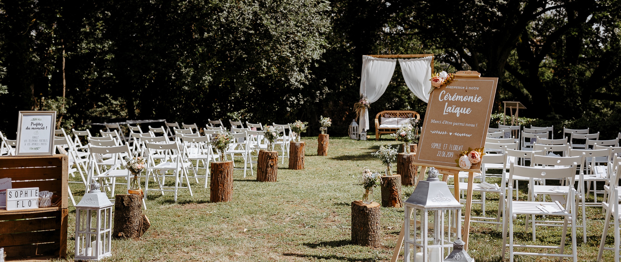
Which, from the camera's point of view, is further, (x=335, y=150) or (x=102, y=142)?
(x=335, y=150)

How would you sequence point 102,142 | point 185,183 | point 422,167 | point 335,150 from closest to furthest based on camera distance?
point 422,167 < point 102,142 < point 185,183 < point 335,150

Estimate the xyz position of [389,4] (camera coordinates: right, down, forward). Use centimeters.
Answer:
(312, -500, 1803)

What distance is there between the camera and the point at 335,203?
5.98 metres

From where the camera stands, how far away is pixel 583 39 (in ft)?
61.9

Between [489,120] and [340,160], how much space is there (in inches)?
275

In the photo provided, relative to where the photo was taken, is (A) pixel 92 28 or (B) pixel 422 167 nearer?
(B) pixel 422 167

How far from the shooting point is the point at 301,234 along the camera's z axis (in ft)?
15.0

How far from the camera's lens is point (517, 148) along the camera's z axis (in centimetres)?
606

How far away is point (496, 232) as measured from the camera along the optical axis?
4.59 metres

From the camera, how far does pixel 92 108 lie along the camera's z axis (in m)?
16.2

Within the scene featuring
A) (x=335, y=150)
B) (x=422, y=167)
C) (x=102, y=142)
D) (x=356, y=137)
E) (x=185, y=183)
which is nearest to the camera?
(x=422, y=167)

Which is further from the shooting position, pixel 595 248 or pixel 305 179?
pixel 305 179

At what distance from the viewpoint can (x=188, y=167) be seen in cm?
689

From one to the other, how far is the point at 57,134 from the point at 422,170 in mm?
7782

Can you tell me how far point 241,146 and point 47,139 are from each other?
5732 mm

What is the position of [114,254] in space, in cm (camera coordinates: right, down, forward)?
(-170, 108, 395)

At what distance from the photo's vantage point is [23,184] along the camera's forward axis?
390cm

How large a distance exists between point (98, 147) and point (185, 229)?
65.4 inches

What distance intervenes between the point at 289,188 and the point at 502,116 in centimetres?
1031

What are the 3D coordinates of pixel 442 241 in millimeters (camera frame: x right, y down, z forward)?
(835, 697, 2877)

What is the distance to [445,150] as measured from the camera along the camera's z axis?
3.67 metres

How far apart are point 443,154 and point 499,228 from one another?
158 cm
